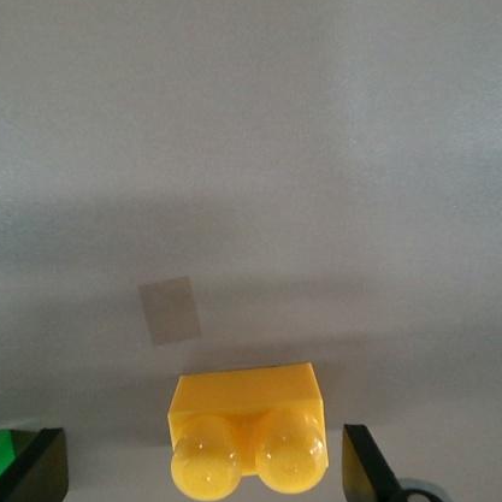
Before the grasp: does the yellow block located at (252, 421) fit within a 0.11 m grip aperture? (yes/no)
yes
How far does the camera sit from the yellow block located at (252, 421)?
~189 mm
